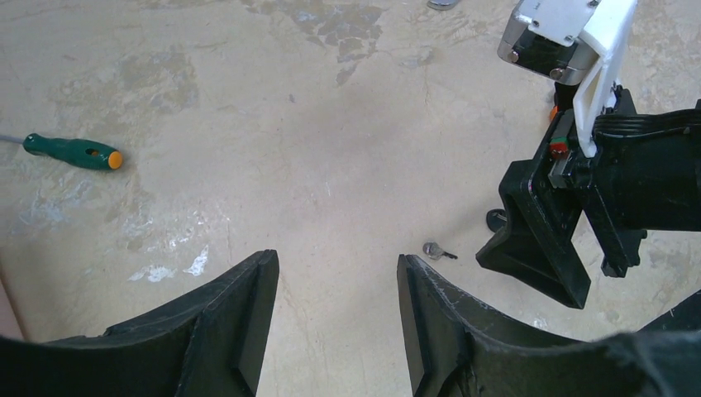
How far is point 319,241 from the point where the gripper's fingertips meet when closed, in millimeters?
197

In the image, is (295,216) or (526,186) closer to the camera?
(526,186)

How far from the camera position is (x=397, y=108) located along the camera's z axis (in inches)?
15.23

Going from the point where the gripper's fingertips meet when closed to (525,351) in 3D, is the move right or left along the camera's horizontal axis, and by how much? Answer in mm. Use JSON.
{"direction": "right", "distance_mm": 28}

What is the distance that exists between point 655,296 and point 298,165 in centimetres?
38.4

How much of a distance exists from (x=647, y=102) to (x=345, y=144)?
14.24 inches

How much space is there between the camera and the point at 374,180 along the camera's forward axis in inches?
14.30

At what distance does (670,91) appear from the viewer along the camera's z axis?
1.380 feet

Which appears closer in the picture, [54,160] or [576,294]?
[576,294]

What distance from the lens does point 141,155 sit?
13.85 inches

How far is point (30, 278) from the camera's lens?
31.5cm

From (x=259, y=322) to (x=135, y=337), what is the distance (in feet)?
0.19

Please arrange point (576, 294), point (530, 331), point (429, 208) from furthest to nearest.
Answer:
point (429, 208) > point (576, 294) > point (530, 331)

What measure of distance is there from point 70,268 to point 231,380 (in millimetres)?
322

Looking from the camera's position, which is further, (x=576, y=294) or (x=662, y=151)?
(x=576, y=294)

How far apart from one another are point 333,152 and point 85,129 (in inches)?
9.89

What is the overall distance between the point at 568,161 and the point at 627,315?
0.908 feet

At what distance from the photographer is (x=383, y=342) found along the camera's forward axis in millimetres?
323

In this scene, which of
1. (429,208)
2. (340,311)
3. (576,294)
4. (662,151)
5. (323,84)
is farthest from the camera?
(323,84)

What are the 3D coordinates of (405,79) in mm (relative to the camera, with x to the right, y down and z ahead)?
(55, -136, 397)

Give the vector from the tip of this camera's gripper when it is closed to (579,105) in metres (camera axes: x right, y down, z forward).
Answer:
(0.112, -0.069, 0.015)

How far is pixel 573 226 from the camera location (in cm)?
19.1

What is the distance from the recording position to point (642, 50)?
17.07 inches

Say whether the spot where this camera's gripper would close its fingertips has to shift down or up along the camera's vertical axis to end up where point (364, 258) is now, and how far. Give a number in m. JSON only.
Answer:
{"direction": "down", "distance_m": 0.030}

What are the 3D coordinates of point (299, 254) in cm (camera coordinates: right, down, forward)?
(-5.4, 5.0, 33.8)

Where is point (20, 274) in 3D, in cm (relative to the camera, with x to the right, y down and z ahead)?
(-30.1, 6.5, 31.5)

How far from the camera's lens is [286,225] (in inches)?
13.56
